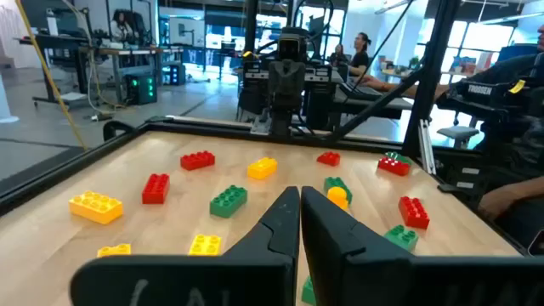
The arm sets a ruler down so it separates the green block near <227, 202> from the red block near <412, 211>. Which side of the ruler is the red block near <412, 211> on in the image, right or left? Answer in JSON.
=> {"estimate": "right"}
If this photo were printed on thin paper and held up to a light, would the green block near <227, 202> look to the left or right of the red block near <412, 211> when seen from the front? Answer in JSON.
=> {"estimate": "left"}
